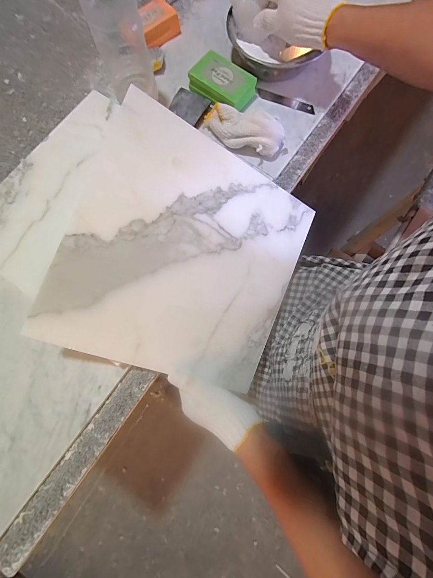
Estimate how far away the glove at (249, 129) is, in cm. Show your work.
Edge pixels: (203, 120), (284, 138)
True size ≈ 12.5 cm
Size in pixels = √((284 − 203)² + (138 − 120)²) = 83 px
Focal length ≈ 270 px
Distance from the camera = focal length × true size / size in pixels = 270 × 12.5 / 83 = 40.7 cm
